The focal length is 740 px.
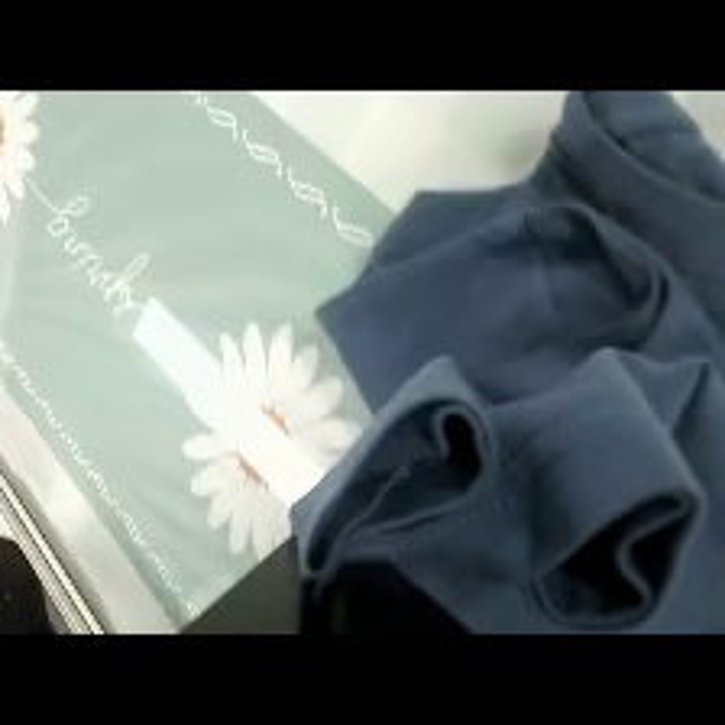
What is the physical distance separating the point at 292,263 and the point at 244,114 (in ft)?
0.291

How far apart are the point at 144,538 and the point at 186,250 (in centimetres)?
18.0

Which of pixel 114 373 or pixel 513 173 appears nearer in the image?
pixel 513 173

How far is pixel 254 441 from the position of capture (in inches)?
16.04

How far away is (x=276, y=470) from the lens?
1.311 ft

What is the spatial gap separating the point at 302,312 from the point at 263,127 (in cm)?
10.3

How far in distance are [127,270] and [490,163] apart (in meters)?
0.228

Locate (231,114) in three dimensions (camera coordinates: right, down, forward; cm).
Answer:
(-4.6, -15.8, 40.6)

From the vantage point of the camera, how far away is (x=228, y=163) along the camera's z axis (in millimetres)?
408

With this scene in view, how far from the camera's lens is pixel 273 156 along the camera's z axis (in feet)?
1.290

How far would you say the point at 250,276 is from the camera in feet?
1.320

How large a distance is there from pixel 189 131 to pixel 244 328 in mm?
119

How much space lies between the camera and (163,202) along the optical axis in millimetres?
435

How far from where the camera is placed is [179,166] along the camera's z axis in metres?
0.426

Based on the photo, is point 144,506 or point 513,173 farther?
point 144,506

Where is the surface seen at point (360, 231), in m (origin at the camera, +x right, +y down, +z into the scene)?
(0.023, -0.085, 0.368)

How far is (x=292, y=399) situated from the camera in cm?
39.0

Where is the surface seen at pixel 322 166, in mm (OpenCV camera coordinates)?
(4, -121, 381)

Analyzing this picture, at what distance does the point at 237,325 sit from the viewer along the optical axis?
408 millimetres

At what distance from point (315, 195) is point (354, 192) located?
0.022m
